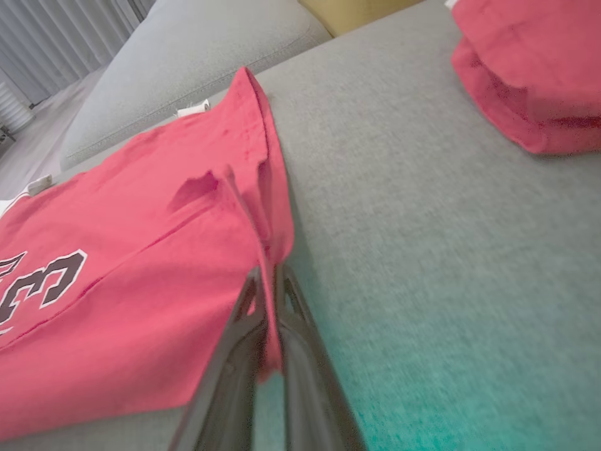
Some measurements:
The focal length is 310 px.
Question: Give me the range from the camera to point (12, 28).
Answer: Close to 277.0 cm.

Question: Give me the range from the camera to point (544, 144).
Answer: Close to 13.6 cm.

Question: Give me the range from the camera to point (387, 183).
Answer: Close to 15.5 cm.

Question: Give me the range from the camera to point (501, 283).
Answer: Close to 11.4 cm.

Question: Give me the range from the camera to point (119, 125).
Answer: Close to 51.6 cm.

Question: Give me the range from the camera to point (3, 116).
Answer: Close to 251.4 cm.

